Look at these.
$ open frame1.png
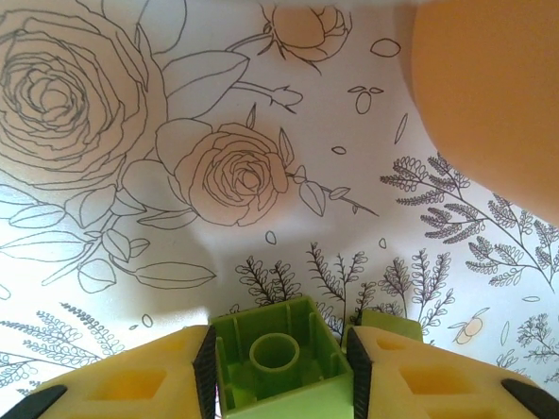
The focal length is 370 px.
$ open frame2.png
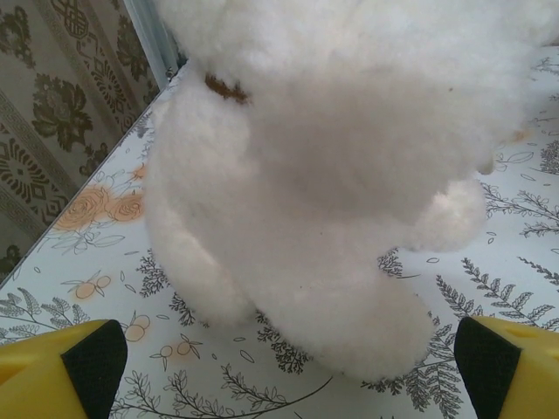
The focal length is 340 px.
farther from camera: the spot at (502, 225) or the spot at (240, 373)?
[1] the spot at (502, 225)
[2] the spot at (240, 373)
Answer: [1]
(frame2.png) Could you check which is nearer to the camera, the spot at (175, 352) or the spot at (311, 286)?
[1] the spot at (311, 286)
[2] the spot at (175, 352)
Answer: [1]
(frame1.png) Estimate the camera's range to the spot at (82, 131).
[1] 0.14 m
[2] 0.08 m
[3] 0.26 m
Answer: [2]
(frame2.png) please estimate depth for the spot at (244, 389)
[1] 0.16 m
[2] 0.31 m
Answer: [1]
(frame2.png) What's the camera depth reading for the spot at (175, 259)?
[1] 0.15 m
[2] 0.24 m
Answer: [1]
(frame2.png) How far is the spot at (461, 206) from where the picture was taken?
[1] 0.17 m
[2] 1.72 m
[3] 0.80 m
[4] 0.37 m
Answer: [1]
